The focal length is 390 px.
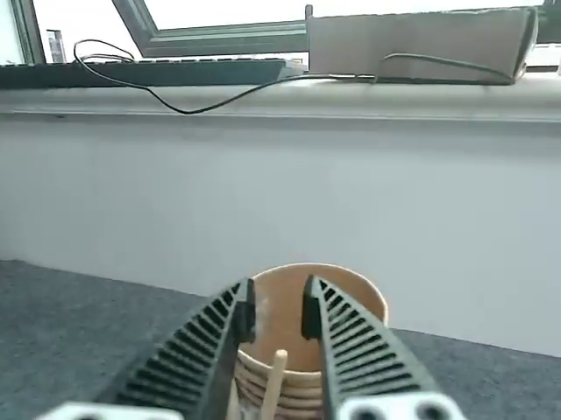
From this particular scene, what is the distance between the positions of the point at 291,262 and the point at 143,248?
0.224 metres

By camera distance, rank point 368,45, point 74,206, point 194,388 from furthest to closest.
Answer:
point 74,206
point 368,45
point 194,388

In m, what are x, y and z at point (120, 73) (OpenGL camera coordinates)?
(-0.199, 0.159, -0.462)

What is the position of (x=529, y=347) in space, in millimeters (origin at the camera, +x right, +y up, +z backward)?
(240, -139, -400)

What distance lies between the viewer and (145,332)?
0.456 m

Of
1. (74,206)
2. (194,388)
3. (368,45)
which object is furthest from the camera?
(74,206)

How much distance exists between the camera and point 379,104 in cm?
35.7

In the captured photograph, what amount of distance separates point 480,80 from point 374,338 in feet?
0.976

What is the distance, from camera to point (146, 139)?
1.623 ft

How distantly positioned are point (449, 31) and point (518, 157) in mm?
125

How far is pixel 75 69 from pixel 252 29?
1.548 ft

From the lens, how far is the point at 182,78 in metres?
0.435

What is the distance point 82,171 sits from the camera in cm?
55.2

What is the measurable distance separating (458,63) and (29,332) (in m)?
0.535

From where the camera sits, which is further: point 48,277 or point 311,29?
point 48,277

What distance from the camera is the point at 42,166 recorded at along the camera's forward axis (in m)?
0.577

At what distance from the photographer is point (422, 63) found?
13.47 inches

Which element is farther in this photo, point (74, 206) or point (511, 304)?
point (74, 206)

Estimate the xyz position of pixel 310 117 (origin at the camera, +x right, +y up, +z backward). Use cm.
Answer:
(2.0, 9.5, -40.6)

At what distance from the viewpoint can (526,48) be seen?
0.302m

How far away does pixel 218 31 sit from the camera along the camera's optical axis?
889mm

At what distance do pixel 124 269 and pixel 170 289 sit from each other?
3.47 inches

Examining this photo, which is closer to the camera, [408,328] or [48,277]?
[408,328]
